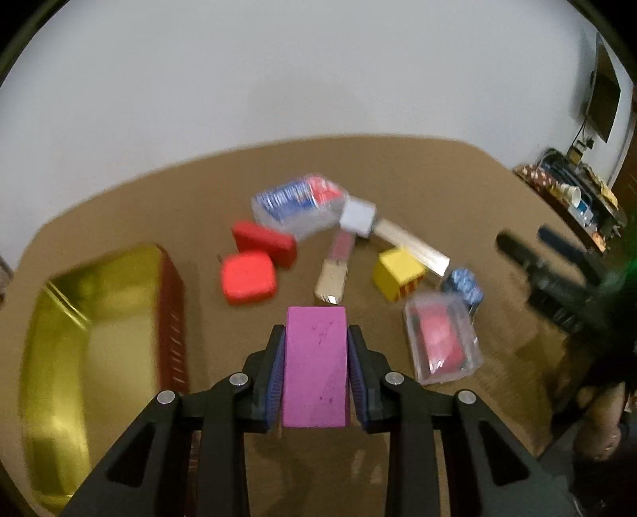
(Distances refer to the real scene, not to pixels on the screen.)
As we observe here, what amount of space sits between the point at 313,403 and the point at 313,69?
46.5 cm

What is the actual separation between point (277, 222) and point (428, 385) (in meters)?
0.206

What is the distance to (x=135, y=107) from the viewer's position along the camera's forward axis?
0.891 ft

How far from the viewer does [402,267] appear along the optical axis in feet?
0.672

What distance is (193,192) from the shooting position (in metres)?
0.320

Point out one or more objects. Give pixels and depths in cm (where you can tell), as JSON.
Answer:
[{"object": "pink block", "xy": [315, 364], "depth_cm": 9.7}, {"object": "gold-lined toffee tin", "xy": [80, 350]}, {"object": "red case", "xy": [249, 276], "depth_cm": 20.8}]

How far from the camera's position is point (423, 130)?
0.479 meters

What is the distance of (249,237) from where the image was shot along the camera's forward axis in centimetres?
22.3

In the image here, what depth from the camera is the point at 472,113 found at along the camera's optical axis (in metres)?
0.446

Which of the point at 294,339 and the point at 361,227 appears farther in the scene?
the point at 361,227

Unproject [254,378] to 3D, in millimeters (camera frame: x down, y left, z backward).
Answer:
(39, 22, -82)

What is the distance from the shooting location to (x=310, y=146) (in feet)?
1.347

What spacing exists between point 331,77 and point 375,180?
0.222m

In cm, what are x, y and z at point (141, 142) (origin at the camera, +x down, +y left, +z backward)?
(-24.2, 33.1, -33.2)

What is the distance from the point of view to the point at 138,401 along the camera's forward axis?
0.143m

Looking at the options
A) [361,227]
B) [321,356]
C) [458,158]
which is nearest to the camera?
[321,356]

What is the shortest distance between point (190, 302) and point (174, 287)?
0.021m

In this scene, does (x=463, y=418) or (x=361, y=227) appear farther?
(x=361, y=227)
